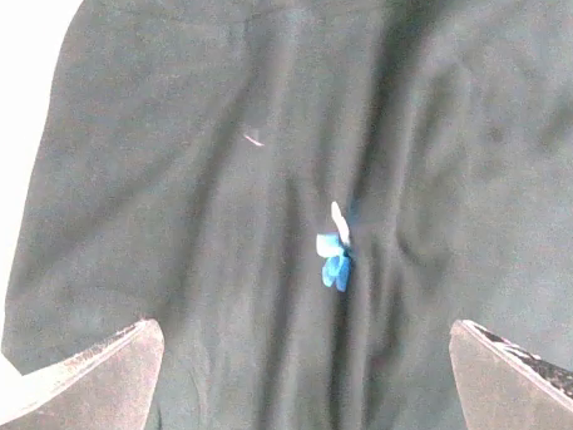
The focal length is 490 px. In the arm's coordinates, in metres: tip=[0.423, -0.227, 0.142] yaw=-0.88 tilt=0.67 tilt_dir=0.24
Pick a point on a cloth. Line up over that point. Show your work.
Cloth: pixel (499, 123)
Going straight down, the gripper lands at: (228, 241)
Error right in the image ~ 0.167 m
Error up in the image ~ 0.061 m
Image right, in the arm's axes = (cos(yaw), sin(yaw)) = (cos(-0.88), sin(-0.88)) = (0.637, -0.771)
Image up, in the arm's axes = (-sin(yaw), cos(yaw)) = (0.771, 0.637)
Move = error right * image right + error up * image up = 0.167 * (0.637, -0.771) + 0.061 * (0.771, 0.637) = (0.153, -0.090) m
New position = tip + move = (0.423, -0.227) + (0.153, -0.090) = (0.576, -0.317) m
Length of the move = sqrt(0.153**2 + (-0.090)**2) = 0.178 m
Already lined up (within 0.02 m)? 0.178 >= 0.02, so no
